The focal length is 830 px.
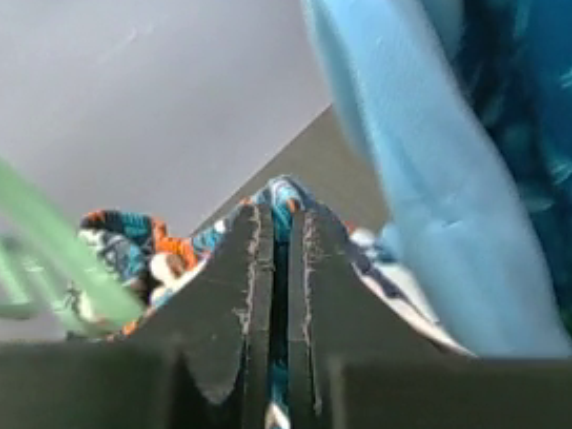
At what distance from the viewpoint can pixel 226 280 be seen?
0.11 m

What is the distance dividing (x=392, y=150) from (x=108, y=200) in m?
0.52

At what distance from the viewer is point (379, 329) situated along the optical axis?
0.09 metres

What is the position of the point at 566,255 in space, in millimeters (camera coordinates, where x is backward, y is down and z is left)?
(-387, 19, -132)

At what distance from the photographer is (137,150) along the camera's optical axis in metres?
0.74

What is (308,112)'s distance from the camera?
2.706 feet

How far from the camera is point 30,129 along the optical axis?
2.245ft

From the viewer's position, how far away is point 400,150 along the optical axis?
0.26 meters

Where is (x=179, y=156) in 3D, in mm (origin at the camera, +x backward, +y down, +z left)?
(-770, -55, 99)

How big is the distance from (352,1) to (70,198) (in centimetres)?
54.8

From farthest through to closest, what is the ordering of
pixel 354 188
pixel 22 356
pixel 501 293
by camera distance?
pixel 354 188, pixel 501 293, pixel 22 356

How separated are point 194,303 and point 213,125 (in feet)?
2.24

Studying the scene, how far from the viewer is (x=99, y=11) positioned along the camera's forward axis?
26.51 inches

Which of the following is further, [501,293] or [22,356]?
[501,293]

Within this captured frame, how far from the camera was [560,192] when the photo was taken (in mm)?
346

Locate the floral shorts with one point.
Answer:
(131, 247)

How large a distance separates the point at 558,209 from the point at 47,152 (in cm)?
47.0
